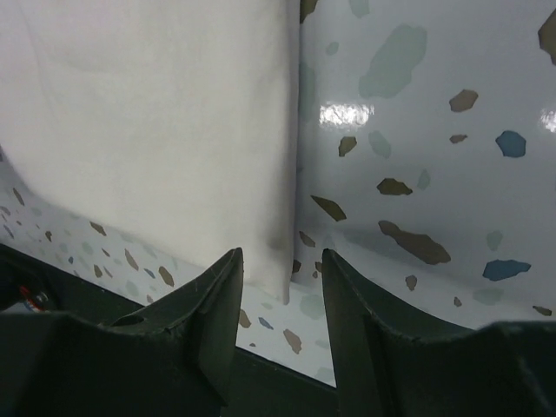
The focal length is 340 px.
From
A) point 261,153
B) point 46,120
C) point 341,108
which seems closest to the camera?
point 341,108

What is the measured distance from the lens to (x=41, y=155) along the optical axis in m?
0.267

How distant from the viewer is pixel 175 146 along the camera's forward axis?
7.12 inches

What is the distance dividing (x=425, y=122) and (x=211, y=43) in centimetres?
9.3

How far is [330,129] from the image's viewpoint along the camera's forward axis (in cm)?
13.6

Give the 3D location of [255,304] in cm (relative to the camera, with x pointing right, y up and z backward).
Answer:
(-1.9, -5.8, -22.0)

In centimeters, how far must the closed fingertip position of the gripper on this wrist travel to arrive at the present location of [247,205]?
3.5

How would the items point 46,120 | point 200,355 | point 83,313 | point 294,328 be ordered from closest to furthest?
1. point 200,355
2. point 294,328
3. point 46,120
4. point 83,313

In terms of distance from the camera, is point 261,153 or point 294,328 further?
point 294,328

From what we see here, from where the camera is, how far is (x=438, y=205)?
12.8cm

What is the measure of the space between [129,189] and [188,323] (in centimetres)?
17.2

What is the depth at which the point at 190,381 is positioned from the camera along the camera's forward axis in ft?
0.221

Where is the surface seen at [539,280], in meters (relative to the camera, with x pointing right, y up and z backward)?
(0.092, -0.024, -0.123)

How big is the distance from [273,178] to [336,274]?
6.2 centimetres

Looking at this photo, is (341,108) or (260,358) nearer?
(341,108)

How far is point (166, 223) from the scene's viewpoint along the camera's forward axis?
0.681 ft

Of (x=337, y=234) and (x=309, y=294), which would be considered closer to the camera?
(x=337, y=234)

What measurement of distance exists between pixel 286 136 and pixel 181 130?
0.064m

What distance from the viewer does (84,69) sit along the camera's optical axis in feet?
0.632

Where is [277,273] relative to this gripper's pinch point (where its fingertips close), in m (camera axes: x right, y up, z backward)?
(-0.002, -0.013, -0.031)

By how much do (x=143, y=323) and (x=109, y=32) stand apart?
0.541ft

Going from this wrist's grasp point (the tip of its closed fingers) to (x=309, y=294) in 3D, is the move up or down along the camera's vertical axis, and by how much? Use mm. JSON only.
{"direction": "down", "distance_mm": 27}

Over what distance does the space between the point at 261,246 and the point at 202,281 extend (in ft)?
0.253

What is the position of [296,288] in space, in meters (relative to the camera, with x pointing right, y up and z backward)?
(0.007, -0.042, -0.193)

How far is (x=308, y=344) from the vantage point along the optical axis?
212 millimetres

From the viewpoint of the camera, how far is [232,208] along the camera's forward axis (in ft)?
0.576

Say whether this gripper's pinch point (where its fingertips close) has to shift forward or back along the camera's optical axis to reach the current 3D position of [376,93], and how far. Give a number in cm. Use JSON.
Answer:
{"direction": "back", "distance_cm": 2.9}
